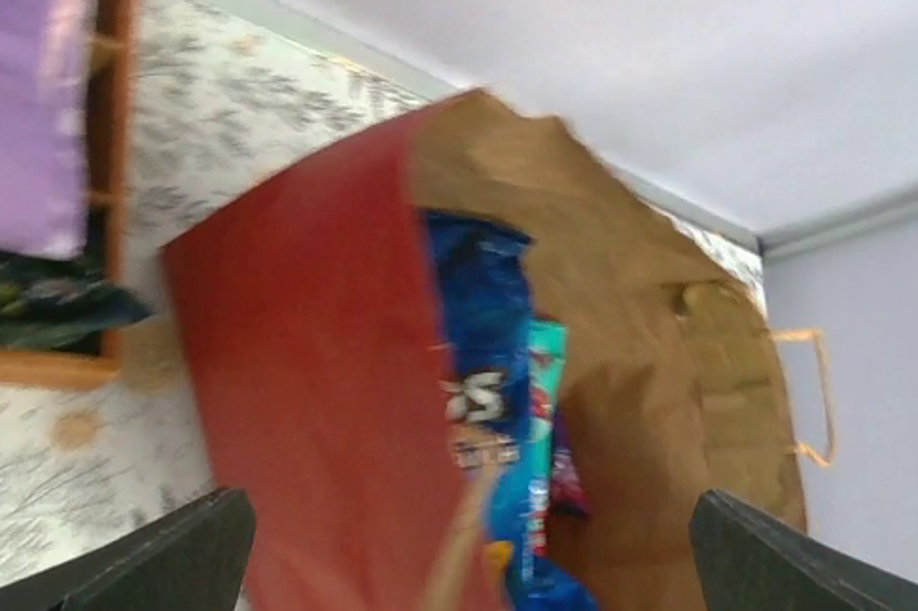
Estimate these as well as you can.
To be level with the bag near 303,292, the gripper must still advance 5 inches.
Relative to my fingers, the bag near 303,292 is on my left.
